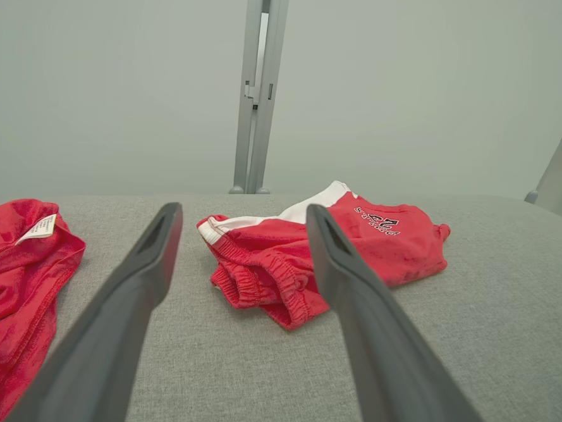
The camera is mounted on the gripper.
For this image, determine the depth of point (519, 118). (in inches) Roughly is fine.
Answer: 37 inches.
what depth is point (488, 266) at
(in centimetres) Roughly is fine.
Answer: 40 centimetres.
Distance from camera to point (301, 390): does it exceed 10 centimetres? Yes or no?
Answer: Yes.
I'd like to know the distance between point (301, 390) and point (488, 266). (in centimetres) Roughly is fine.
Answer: 29 centimetres.
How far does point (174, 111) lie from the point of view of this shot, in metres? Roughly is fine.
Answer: 0.66 metres.
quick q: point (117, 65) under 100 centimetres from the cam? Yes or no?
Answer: Yes.
